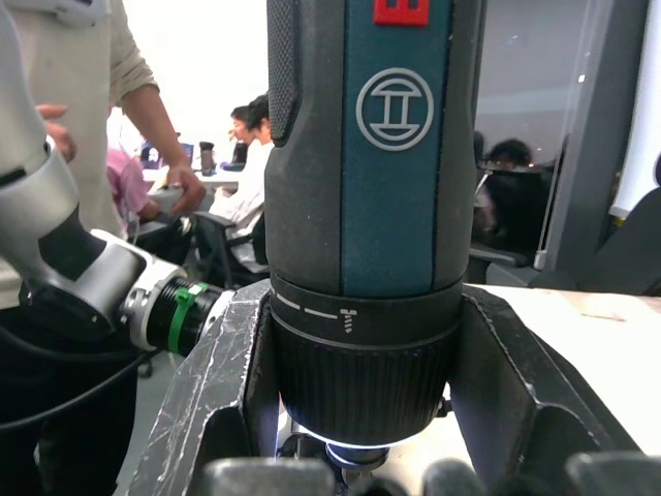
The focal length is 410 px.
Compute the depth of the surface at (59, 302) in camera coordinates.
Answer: 26.3 cm or so.
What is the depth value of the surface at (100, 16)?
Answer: 56.1 cm, roughly.
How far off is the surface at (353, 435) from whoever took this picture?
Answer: The camera is 8.0 cm from the surface at (353, 435).
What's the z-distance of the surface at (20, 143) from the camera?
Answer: Estimated at 22.6 cm.
